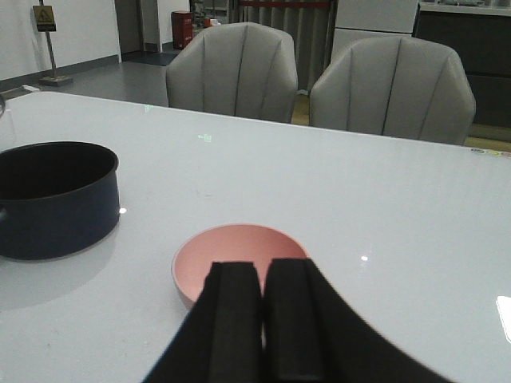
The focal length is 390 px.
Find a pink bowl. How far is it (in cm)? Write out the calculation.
Pixel: (256, 243)
Edge pixels: (172, 275), (296, 242)
Size in pixels = sqrt((296 - 172)^2 + (275 - 242)^2) = 128 px
Physical size ≈ 13.7 cm
Distance from the camera = focal length * physical size / size in pixels = 390 * 13.7 / 128 = 41.7 cm
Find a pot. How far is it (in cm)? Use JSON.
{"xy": [41, 209], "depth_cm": 43.3}
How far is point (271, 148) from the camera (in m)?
0.811
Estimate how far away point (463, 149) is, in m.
0.837
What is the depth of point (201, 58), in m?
1.395
